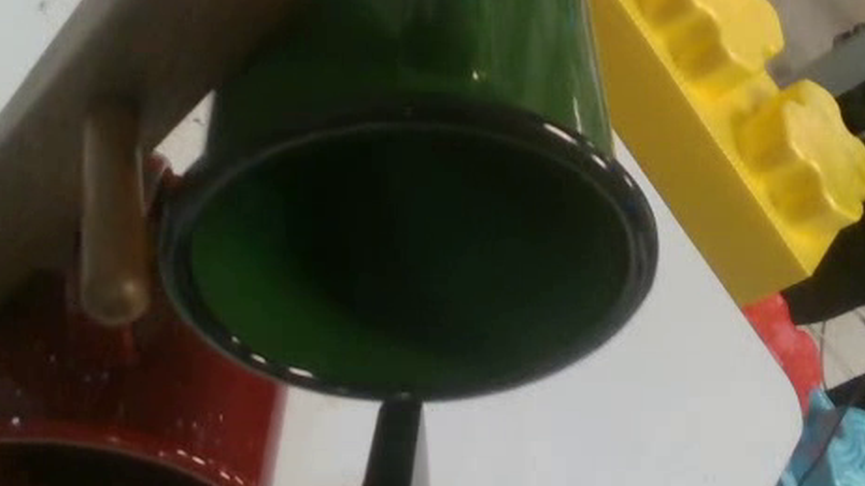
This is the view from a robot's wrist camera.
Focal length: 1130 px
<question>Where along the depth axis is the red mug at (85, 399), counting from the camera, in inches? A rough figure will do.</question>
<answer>Its depth is about 10 in.</answer>
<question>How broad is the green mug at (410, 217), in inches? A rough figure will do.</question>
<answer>I'd say 3 in.</answer>
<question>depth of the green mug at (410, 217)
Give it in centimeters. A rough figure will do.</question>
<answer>Around 24 cm.</answer>
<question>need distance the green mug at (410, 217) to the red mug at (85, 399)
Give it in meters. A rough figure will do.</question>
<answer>My estimate is 0.09 m.</answer>
